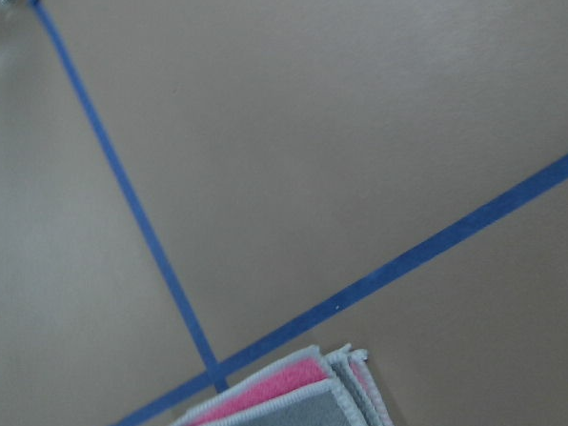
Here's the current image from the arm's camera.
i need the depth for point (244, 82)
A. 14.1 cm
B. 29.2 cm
B
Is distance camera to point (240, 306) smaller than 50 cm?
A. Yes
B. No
A
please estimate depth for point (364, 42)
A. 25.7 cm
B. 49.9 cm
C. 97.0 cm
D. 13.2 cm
A
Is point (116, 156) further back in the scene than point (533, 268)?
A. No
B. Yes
B
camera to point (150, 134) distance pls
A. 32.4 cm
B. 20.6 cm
A
